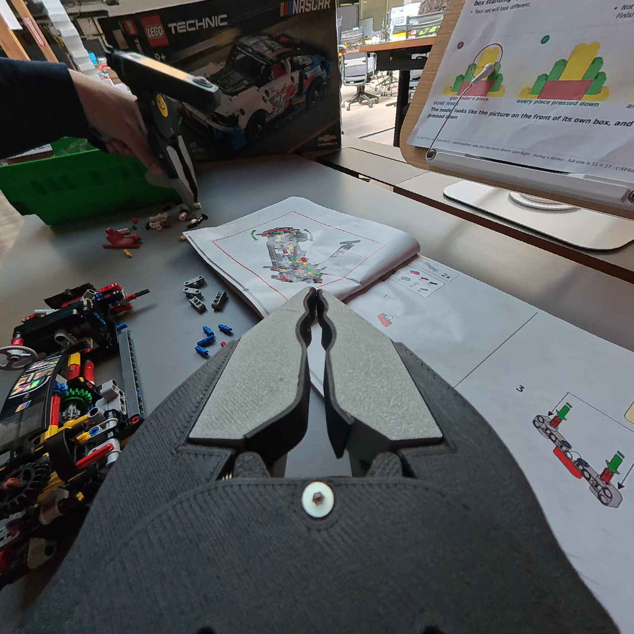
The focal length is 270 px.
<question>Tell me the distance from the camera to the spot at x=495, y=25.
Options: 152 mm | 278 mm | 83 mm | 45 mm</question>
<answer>278 mm</answer>
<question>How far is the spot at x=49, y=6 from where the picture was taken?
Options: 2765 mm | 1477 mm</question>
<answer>2765 mm</answer>
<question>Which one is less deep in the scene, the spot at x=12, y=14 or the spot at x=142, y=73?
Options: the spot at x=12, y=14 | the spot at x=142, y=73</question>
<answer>the spot at x=142, y=73</answer>
